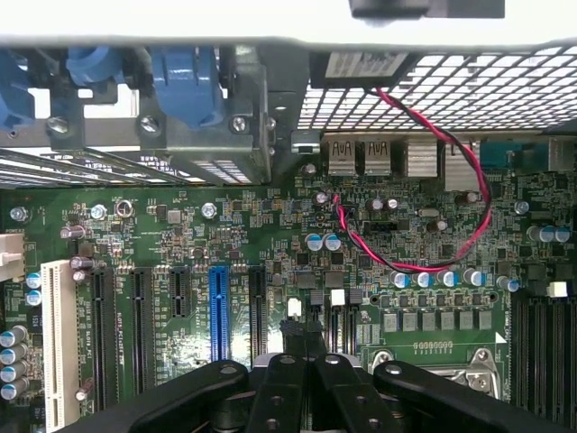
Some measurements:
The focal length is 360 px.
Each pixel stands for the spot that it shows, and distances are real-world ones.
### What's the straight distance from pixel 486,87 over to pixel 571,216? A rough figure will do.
15 centimeters

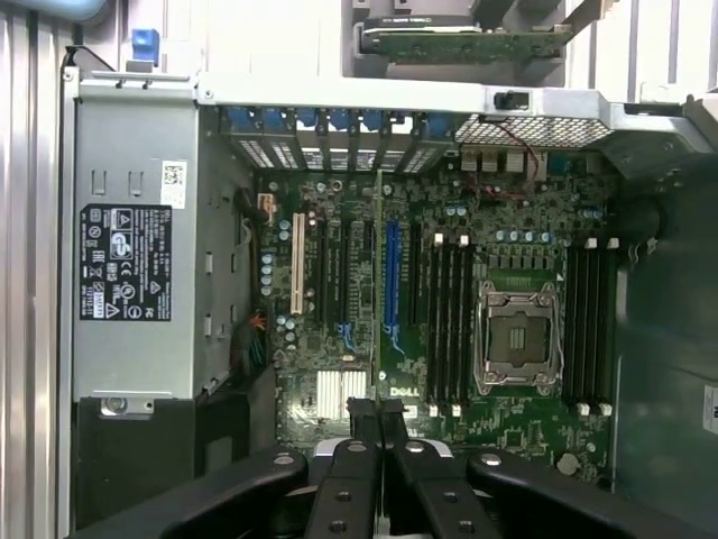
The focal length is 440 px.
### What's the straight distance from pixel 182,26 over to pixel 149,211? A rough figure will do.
25 centimeters

